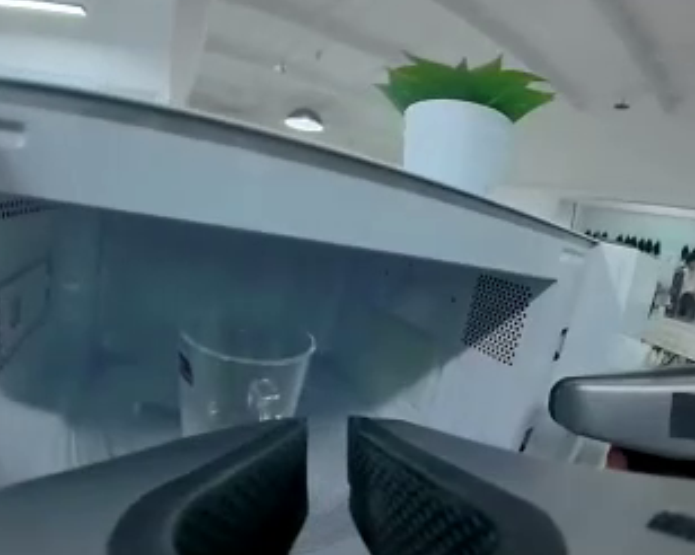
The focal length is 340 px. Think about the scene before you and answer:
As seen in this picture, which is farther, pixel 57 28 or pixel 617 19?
pixel 57 28

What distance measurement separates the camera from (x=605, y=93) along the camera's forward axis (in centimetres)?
443.7

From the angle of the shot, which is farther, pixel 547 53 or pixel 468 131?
pixel 547 53

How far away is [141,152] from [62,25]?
6499 mm

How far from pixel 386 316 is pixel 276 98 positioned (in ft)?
25.82

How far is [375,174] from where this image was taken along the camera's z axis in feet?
0.42

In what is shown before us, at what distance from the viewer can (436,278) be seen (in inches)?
12.25

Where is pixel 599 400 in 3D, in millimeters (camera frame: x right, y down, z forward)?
(110, 55, 128)

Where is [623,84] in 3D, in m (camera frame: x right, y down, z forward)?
(4.348, -2.917, 4.018)

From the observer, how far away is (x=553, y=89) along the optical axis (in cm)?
483.4

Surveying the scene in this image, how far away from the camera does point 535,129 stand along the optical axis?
19.119 feet

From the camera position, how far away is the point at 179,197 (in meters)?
0.10

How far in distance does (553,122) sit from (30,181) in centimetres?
739.8

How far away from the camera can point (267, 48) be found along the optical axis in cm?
497.2

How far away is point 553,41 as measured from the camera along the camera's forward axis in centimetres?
362.8

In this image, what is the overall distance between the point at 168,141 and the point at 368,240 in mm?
82

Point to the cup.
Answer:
(242,375)

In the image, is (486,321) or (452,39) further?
(452,39)
